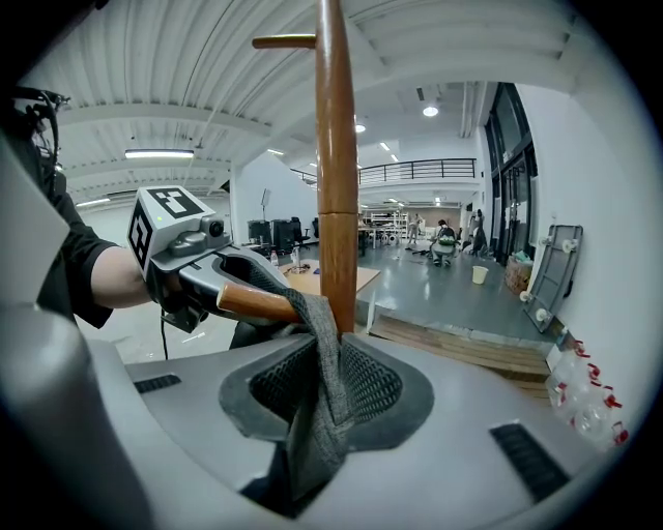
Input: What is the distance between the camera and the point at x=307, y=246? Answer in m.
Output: 5.314 m
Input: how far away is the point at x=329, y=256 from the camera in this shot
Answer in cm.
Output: 12.5 cm
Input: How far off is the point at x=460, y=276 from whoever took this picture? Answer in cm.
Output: 236.1 cm
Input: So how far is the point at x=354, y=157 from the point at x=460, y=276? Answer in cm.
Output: 325.5 cm
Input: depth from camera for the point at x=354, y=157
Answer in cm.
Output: 10.8 cm
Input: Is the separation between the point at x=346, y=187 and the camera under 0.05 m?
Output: no
